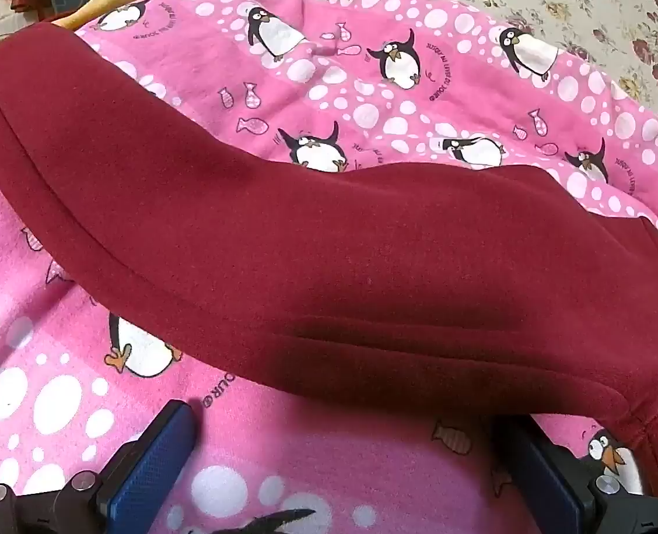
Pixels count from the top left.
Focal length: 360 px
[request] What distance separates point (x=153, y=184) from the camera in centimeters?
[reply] 14.5 cm
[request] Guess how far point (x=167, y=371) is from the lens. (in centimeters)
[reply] 11.0 cm
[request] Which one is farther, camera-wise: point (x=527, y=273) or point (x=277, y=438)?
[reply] point (x=527, y=273)
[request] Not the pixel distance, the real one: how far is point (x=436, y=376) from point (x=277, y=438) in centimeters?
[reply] 4.7 cm
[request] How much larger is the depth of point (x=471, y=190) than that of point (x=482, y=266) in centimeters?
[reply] 2.7 cm
